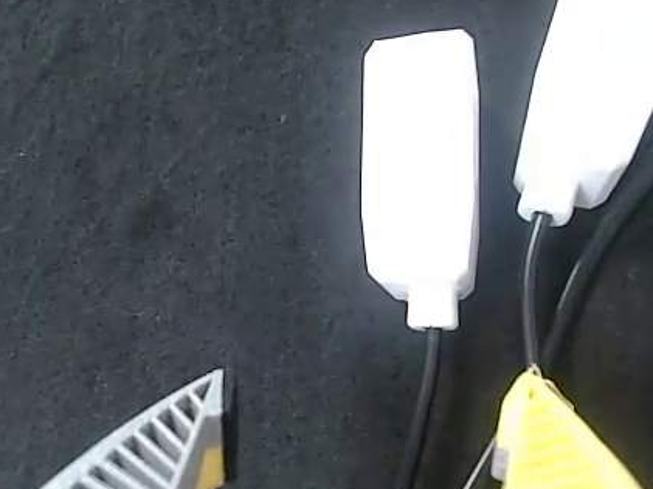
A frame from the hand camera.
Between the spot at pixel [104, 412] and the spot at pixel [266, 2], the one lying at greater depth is the spot at pixel [266, 2].
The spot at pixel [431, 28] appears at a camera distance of 0.178 meters.
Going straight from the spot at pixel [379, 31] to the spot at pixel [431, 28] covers 0.013 meters.
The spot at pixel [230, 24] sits 0.194 meters from the camera.
